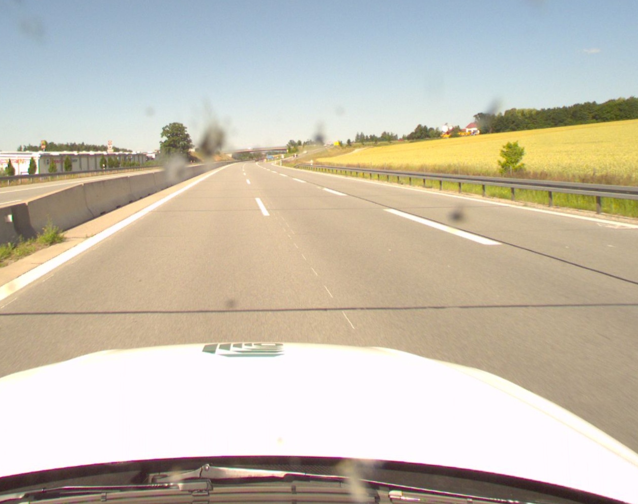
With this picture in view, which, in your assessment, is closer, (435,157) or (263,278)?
(263,278)

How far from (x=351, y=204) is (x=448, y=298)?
11025 millimetres

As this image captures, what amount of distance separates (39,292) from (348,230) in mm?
6577

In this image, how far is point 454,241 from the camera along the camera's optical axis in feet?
31.0

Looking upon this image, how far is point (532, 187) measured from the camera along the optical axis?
16889 millimetres

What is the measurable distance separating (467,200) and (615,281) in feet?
37.7

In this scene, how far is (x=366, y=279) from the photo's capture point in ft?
21.1

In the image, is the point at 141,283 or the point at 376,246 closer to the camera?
the point at 141,283

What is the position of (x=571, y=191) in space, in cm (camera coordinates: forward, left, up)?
(1515, -689, 179)

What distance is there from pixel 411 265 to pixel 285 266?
1741 millimetres

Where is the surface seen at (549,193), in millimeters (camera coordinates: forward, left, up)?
(19278, -8027, 2210)

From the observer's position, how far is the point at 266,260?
24.9 ft

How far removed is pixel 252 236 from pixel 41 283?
14.6ft

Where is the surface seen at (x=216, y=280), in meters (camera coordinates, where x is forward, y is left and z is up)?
(6.21, 1.31, -0.35)

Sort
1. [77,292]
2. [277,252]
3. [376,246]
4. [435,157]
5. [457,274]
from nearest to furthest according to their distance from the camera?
[77,292] < [457,274] < [277,252] < [376,246] < [435,157]

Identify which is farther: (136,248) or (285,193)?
(285,193)

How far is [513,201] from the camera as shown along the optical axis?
17.9 meters

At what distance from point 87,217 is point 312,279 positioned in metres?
8.72

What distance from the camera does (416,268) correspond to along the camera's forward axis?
7.24 m

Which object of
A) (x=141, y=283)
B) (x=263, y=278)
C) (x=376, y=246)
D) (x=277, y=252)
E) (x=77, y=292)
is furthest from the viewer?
(x=376, y=246)

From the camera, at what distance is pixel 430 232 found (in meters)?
10.5

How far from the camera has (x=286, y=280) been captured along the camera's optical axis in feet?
20.6

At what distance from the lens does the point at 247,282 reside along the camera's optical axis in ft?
20.4
